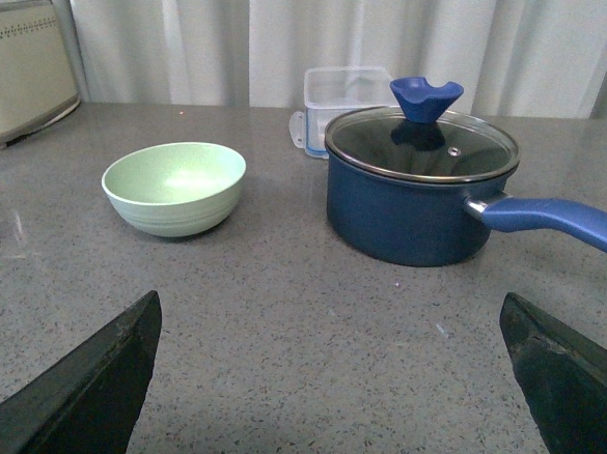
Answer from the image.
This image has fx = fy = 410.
fingertips → the green bowl at (174, 190)	367 millimetres
range to the blue handle at (423, 102) from gripper tips	278 millimetres
